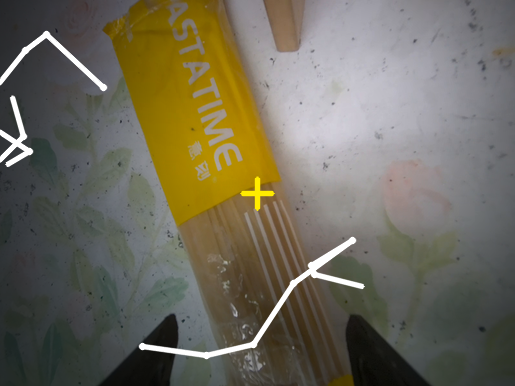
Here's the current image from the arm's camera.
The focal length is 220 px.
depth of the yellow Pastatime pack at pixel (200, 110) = 5.2 inches
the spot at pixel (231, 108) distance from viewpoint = 5.1 inches
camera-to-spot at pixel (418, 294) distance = 4.7 inches
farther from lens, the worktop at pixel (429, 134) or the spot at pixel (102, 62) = the spot at pixel (102, 62)
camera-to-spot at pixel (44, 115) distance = 8.5 inches
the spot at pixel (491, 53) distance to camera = 4.7 inches
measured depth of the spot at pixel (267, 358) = 4.2 inches
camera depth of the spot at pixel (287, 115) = 5.8 inches
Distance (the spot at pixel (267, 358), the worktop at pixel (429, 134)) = 5.8 inches
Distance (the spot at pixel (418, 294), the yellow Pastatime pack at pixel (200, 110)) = 6.4 inches
